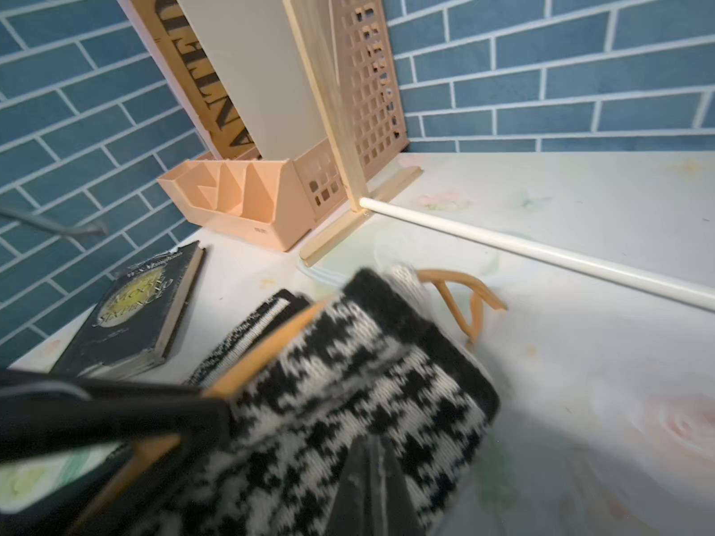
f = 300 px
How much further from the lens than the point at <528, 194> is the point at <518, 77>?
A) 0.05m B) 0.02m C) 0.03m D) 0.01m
A)
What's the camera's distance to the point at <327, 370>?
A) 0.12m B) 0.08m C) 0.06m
A)
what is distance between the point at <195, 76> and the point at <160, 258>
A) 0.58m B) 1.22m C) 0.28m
C)
